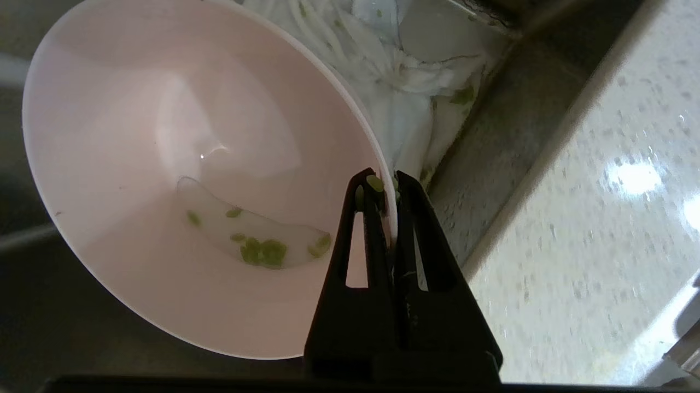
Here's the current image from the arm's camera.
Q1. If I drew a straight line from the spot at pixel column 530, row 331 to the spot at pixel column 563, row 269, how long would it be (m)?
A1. 0.041

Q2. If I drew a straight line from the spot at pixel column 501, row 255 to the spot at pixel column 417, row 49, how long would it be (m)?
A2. 0.263

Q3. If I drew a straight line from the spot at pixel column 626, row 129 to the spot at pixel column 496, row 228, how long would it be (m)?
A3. 0.081

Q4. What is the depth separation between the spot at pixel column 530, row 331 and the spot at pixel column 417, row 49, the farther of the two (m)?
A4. 0.175

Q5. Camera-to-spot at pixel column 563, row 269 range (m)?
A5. 0.199

